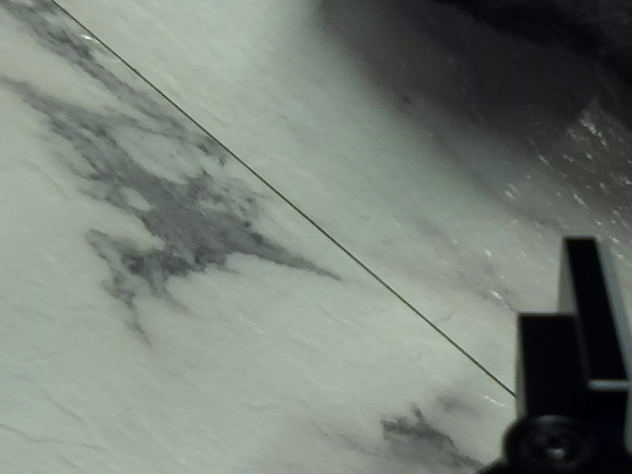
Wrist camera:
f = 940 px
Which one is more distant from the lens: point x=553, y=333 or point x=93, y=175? I think point x=93, y=175.
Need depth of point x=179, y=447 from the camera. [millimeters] 271 mm or so.
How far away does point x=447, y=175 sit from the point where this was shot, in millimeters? 251 mm or so.
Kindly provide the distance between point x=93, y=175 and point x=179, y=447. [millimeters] I get 79 mm.
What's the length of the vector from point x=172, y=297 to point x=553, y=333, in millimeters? Around 147 mm, point to point.
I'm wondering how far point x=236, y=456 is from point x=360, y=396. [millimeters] Around 39 mm, point to point.
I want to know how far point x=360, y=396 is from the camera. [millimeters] Depth: 269 mm.
